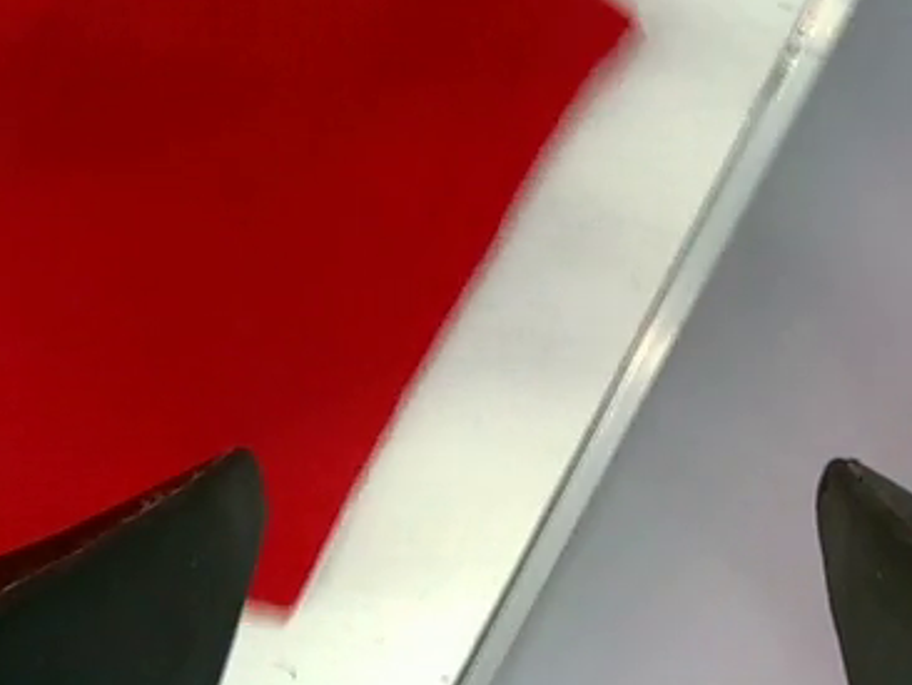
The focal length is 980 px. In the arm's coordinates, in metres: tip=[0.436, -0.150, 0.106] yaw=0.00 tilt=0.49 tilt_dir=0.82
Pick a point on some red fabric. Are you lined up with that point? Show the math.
Red fabric: pixel (175, 93)
Spot straight below the gripper: (416, 253)
Gap right in the picture ≈ -0.044 m
Gap up in the picture ≈ 0.040 m
Picture right, in the arm's axes = (cos(yaw), sin(yaw)) = (cos(0.00), sin(0.00)) = (1.000, 0.000)
Picture up, in the arm's axes = (-sin(yaw), cos(yaw)) = (0.000, 1.000)
Move = gap right × picture right + gap up × picture up = -0.044 × (1.000, 0.000) + 0.040 × (0.000, 1.000) = (-0.044, 0.040) m
New position = tip + move = (0.436, -0.150) + (-0.044, 0.040) = (0.392, -0.110) m
Length of the move = √((-0.044)² + 0.040²) = 0.059 m
Lined up (within 0.02 m)? 0.059 ≥ 0.02, so no
